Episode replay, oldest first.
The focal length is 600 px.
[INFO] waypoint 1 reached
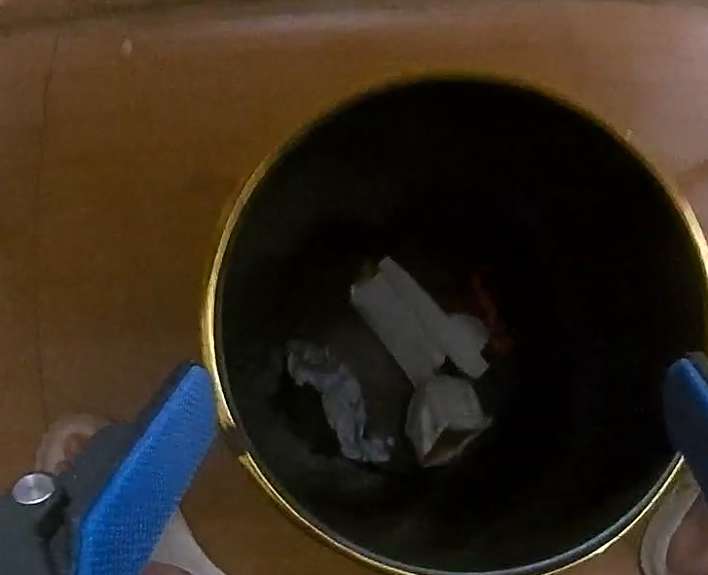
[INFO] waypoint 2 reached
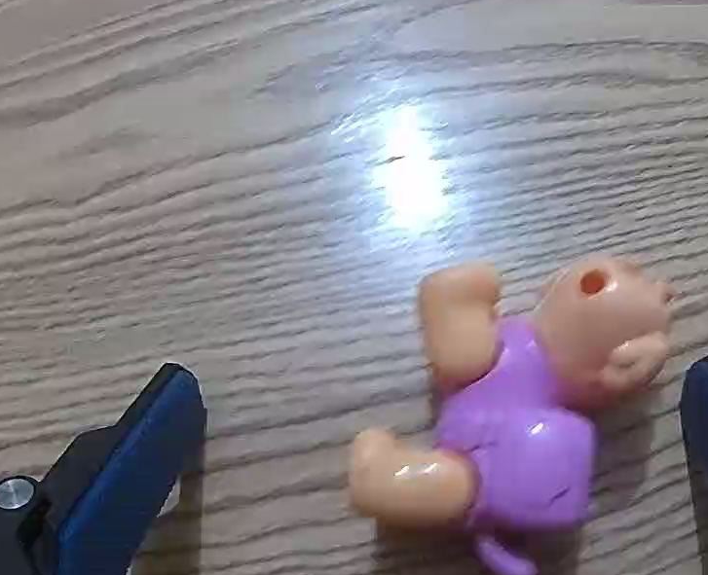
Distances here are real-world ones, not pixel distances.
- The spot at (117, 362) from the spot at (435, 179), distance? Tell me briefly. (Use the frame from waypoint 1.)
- Estimated: 0.307 m.
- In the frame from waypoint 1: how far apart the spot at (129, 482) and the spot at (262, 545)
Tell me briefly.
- It's about 0.429 m.
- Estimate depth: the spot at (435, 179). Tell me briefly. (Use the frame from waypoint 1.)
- It's about 0.379 m away.
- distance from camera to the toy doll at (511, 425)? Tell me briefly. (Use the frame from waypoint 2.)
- Depth: 0.090 m.
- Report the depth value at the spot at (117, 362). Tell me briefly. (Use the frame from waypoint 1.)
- 0.481 m, roughly.
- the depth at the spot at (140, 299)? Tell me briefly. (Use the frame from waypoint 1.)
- It's 0.492 m away.
